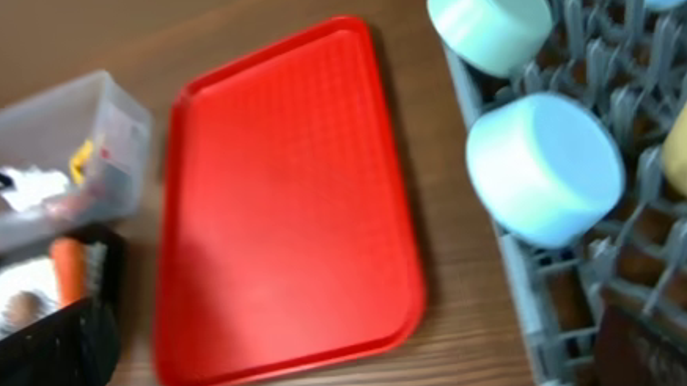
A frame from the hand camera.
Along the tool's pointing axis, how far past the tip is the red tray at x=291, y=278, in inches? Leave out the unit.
13.5
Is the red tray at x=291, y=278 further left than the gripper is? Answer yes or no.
yes
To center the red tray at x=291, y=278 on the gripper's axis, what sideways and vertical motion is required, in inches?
left by 2.5 / down by 10.8
